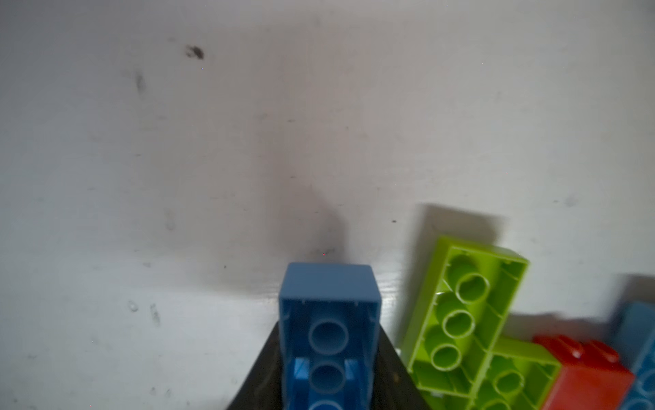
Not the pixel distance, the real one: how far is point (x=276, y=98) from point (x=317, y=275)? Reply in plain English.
2.4 inches

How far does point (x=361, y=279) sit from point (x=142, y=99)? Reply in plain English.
approx 4.0 inches

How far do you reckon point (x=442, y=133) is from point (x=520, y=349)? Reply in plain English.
Somewhere around 3.8 inches.

